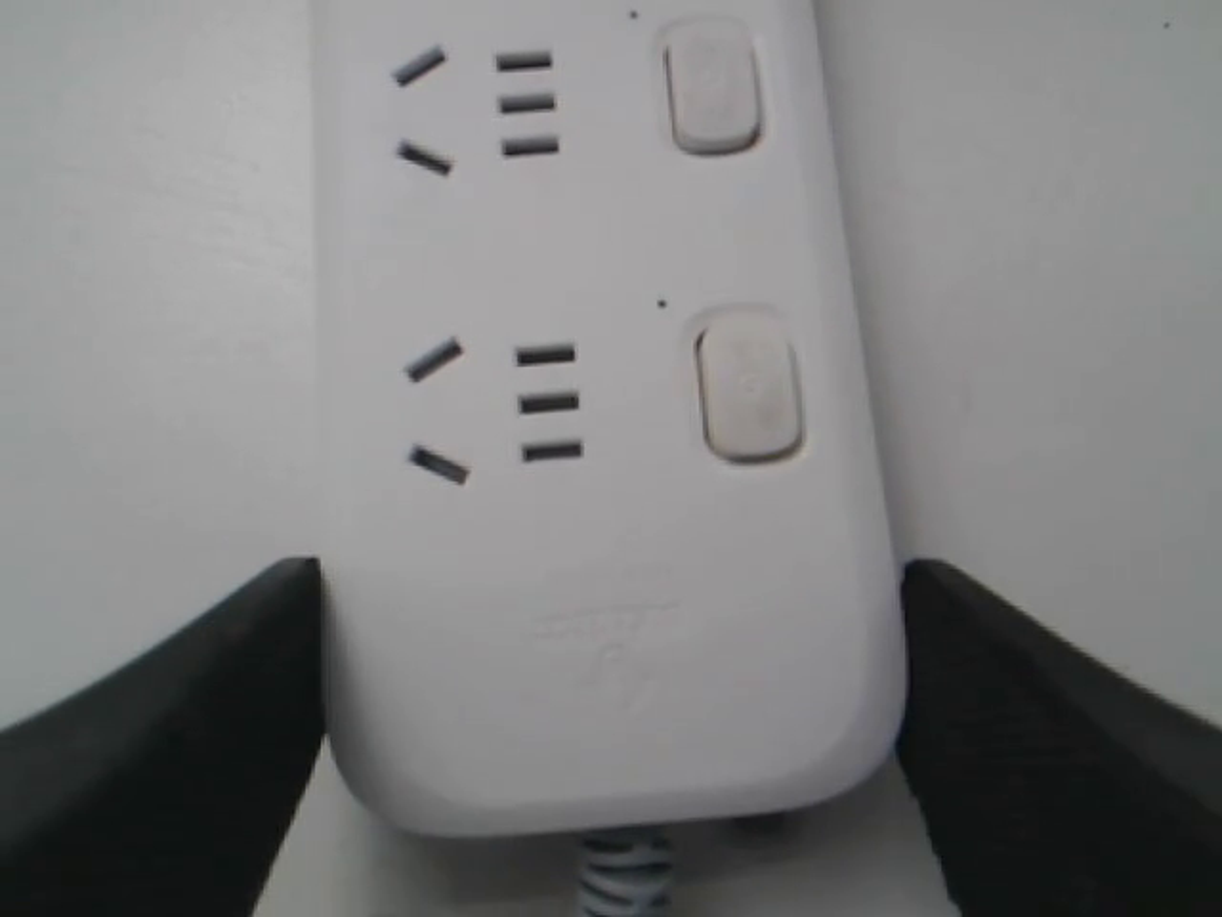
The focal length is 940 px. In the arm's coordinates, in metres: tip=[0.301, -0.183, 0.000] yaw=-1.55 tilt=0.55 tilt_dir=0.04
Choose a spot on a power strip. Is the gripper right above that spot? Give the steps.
Power strip: pixel (602, 478)
Spot straight below the gripper: (620, 666)
Gap right in the picture ≈ -0.002 m
Gap up in the picture ≈ 0.022 m
Picture right, in the arm's axes = (cos(yaw), sin(yaw)) = (cos(-1.55), sin(-1.55)) = (0.021, -1.000)
Picture up, in the arm's axes = (-sin(yaw), cos(yaw)) = (1.000, 0.021)
Move = gap right × picture right + gap up × picture up = -0.002 × (0.021, -1.000) + 0.022 × (1.000, 0.021) = (0.022, 0.002) m
Target = tip + move = (0.301, -0.183) + (0.022, 0.002) = (0.323, -0.181) m
Length of the move = √(0.022² + 0.002²) = 0.022 m
Lined up (within 0.02 m)? 0.022 ≥ 0.02, so no
